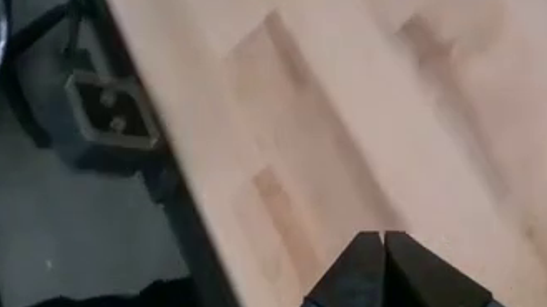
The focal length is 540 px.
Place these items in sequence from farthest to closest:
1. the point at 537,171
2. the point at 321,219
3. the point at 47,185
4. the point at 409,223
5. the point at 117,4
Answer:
1. the point at 47,185
2. the point at 117,4
3. the point at 321,219
4. the point at 409,223
5. the point at 537,171

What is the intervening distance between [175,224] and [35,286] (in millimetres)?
1604

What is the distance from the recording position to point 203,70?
0.310 m

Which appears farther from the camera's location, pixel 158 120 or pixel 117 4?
pixel 117 4

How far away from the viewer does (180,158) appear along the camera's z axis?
12.21 inches

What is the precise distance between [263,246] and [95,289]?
55.71 inches

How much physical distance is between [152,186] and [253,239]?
0.239 ft

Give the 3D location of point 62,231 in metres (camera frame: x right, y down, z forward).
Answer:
(-0.621, 0.234, 1.678)

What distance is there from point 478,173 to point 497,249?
32mm

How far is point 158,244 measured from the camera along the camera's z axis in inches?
56.64

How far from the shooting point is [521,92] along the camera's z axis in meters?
0.207

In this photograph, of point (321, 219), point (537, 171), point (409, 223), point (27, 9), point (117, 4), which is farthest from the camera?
point (27, 9)

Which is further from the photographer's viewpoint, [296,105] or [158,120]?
[158,120]

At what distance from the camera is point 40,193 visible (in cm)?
176.4

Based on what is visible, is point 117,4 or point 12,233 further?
point 12,233

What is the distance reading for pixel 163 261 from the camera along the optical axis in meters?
1.419

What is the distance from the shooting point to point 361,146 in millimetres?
245

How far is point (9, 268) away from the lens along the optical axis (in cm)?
180.7

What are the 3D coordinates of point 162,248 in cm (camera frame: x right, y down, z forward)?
(-28.2, 24.5, 142.9)

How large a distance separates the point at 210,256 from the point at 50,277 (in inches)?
61.37

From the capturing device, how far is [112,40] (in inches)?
14.17

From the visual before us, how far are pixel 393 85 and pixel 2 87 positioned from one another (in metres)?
1.891

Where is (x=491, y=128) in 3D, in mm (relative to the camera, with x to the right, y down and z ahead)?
(89, -10, 212)
